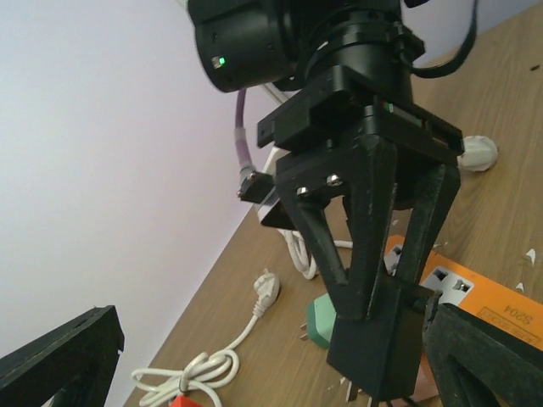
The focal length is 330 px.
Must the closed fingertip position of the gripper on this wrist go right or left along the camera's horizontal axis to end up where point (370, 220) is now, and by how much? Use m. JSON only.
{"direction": "right", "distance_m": 0.040}

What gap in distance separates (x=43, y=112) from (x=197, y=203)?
321 millimetres

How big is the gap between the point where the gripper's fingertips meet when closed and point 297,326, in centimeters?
28.8

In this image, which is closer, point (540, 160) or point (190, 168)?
point (540, 160)

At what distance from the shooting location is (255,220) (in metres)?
0.68

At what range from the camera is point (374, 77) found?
16.0cm

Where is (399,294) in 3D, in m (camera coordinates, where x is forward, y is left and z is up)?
(0.137, -0.053, -0.036)

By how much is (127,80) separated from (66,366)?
0.70 m

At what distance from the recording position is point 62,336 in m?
0.08

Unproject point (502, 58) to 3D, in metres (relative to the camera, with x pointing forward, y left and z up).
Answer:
(0.400, -0.283, 0.180)

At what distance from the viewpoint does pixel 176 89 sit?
0.72 metres

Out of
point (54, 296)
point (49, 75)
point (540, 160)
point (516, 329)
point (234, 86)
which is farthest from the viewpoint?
point (49, 75)

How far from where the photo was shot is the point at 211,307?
0.56m

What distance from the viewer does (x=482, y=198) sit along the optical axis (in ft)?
0.95

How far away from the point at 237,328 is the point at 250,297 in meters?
0.05

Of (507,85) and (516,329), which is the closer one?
(516,329)

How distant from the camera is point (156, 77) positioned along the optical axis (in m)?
0.70

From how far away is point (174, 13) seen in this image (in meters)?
0.74

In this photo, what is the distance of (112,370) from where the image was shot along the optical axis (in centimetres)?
9.7

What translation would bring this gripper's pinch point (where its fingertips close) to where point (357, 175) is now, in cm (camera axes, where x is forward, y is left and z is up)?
(4.3, -3.5, 4.7)

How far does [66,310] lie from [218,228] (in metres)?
0.32

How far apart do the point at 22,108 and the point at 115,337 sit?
2.089 ft

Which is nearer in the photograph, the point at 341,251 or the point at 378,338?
the point at 378,338

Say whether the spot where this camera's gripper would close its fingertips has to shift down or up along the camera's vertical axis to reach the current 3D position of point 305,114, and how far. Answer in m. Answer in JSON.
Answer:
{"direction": "up", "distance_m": 0.075}

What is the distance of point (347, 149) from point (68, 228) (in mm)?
592

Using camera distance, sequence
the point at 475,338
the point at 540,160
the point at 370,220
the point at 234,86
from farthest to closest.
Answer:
the point at 540,160, the point at 234,86, the point at 370,220, the point at 475,338

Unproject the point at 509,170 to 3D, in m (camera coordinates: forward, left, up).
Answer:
(0.287, -0.208, 0.032)
